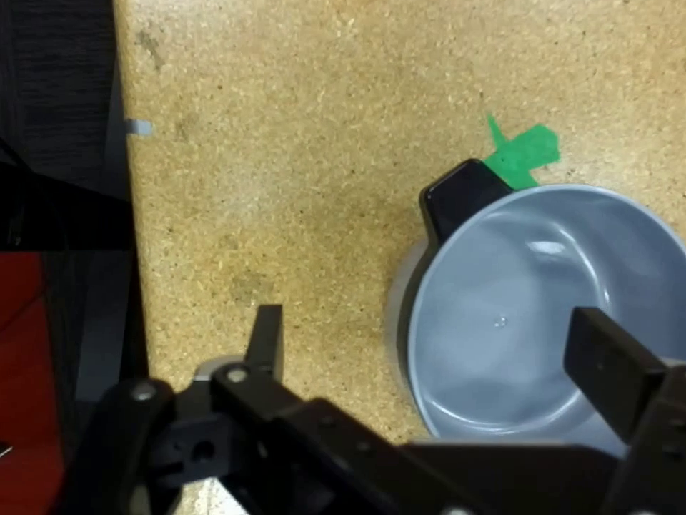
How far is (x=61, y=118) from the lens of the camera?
915 millimetres

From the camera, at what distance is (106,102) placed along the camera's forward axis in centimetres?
92.4

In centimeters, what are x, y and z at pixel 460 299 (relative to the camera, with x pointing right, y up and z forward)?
(6.0, -2.1, 26.9)

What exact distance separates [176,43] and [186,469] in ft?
0.667

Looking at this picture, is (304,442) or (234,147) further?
(234,147)

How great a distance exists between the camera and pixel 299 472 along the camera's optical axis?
9.2 cm

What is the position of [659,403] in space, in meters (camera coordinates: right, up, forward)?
(0.059, -0.027, 0.100)

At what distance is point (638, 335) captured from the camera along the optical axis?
25.9 cm

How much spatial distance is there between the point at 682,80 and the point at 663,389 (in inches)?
9.35

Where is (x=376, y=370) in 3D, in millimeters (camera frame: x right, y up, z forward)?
(17, -57, 265)

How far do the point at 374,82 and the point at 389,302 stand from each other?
10.9 centimetres

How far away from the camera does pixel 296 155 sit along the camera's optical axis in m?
0.256

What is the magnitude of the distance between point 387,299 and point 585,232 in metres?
0.099

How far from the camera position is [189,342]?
0.827 ft

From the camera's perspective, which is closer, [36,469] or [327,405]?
[327,405]

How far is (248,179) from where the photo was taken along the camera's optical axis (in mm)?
253

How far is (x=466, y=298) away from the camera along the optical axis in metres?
0.269

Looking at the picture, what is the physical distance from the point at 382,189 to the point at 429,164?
0.027m

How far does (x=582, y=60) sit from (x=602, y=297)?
122 mm

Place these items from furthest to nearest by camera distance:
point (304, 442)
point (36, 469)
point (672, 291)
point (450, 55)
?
point (36, 469) → point (450, 55) → point (672, 291) → point (304, 442)

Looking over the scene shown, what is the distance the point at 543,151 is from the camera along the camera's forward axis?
27.3 centimetres

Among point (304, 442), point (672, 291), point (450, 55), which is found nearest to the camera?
point (304, 442)
